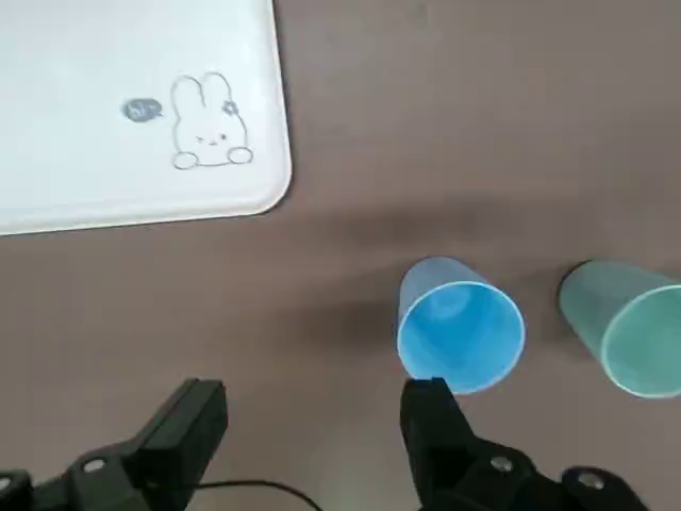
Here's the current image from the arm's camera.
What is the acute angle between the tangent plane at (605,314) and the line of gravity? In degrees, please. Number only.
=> 8
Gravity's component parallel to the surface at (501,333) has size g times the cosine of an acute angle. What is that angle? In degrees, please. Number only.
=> 8
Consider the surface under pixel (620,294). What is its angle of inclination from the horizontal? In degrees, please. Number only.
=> 81
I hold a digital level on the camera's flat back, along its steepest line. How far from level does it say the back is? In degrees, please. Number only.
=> 17
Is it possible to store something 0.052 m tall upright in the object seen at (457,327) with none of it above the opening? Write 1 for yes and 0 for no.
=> 1
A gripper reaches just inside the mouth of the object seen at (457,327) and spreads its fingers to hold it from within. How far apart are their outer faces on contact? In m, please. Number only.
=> 0.069
